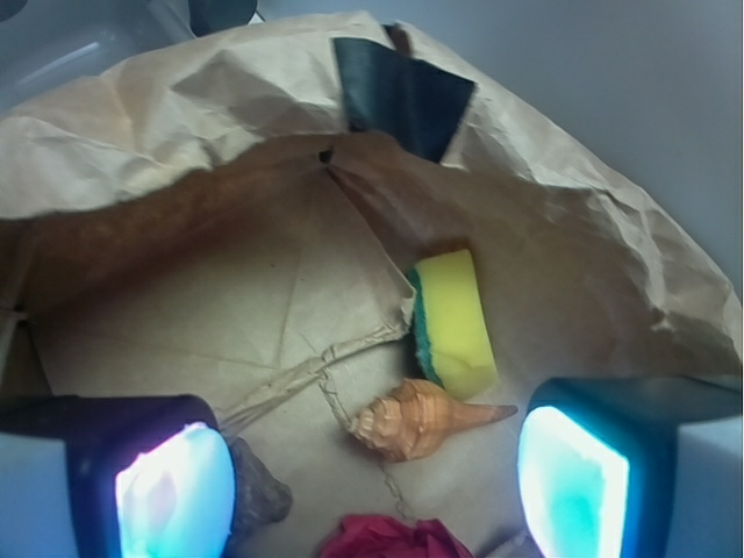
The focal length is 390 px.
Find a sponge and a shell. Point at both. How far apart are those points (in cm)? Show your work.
Sponge: at (456, 320), depth ≈ 15.7 cm
Shell: at (426, 419), depth ≈ 14.0 cm
Difference across the image ≈ 3.8 cm
Depth difference = 15.7 − 14.0 = 1.7 cm
Distance = √(difference across the image² + depth difference²) = √(3.8² + 1.7²) = 4.2 cm
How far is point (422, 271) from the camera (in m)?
0.173
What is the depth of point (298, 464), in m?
0.155
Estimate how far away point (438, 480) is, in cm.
16.5
